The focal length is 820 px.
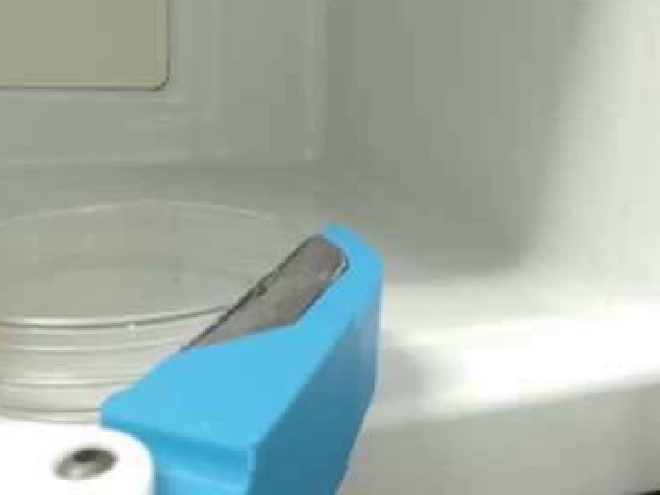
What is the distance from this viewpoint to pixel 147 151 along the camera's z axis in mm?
380

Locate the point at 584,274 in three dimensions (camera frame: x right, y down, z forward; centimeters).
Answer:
(6.7, 0.7, 21.5)

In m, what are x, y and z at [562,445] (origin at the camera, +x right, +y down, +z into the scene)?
(0.049, 0.041, 0.176)

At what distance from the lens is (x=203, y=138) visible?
385mm

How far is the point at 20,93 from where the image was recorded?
0.356m

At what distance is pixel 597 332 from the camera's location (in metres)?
0.192

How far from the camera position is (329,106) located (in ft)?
1.292

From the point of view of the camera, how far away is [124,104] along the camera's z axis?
0.370m

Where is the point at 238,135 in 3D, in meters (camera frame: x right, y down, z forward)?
(-0.044, -0.054, 0.389)

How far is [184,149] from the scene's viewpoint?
384mm

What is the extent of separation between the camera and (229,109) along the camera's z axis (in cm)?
38.4

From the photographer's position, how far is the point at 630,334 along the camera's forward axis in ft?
0.623
